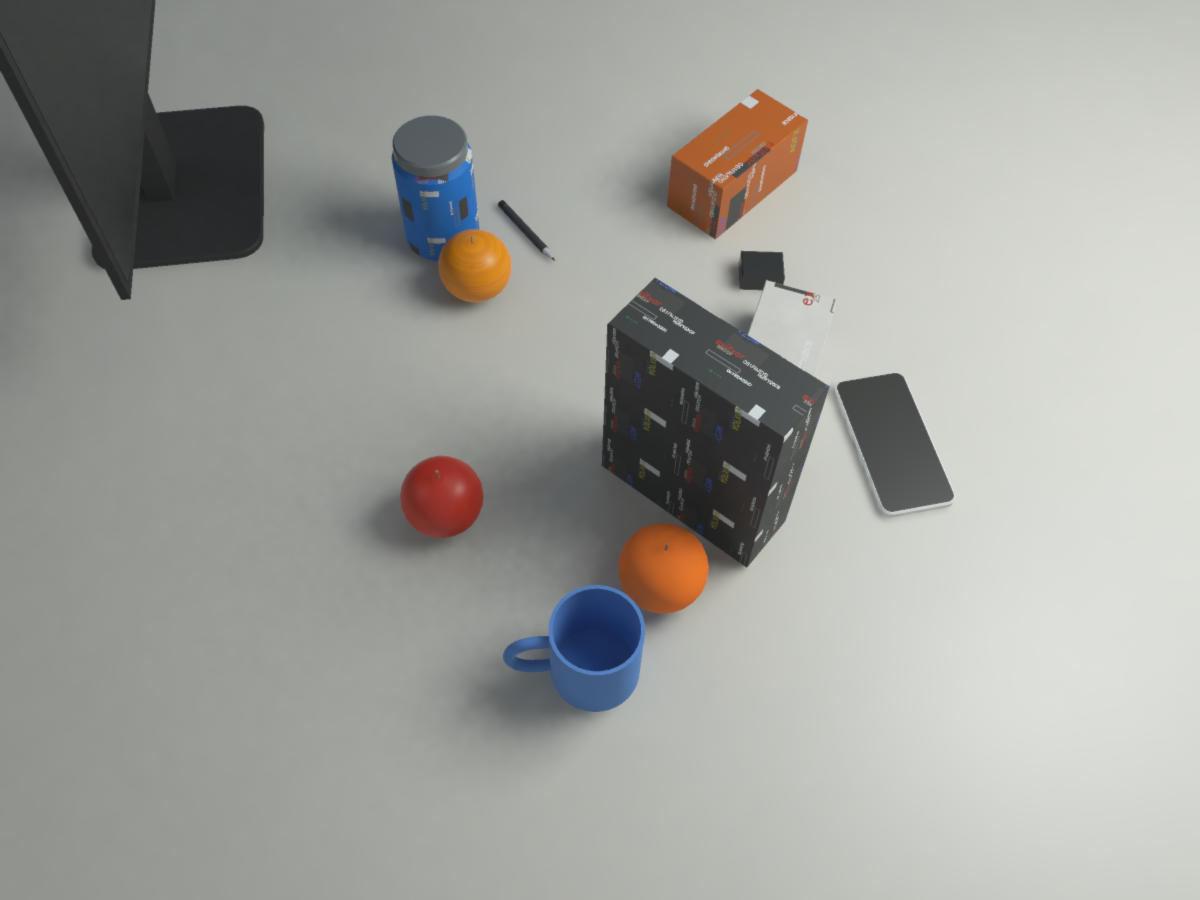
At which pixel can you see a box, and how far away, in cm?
[705, 419], 87.0 cm

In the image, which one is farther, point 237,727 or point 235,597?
point 235,597

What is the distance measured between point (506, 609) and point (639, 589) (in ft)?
0.397

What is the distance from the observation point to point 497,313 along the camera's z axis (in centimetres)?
113.8

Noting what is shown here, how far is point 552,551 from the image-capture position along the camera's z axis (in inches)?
39.38

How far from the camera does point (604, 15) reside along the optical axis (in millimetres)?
1380

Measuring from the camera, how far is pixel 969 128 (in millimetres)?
1289

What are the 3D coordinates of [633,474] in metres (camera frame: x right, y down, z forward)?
(0.030, 0.022, 1.015)

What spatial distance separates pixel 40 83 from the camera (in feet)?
2.679

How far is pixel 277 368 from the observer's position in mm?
1097

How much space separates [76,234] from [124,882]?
2.173 ft

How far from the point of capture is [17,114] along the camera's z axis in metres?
1.272

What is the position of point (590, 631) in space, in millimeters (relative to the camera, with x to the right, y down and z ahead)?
(-8, 151, 957)

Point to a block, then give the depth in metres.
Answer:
(760, 269), 1.145 metres

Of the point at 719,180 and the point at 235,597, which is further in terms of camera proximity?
the point at 719,180

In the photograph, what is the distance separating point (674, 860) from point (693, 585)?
0.691ft

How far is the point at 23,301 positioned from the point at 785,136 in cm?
78.0

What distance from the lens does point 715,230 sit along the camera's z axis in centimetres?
118.3

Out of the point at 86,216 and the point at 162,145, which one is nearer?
the point at 86,216
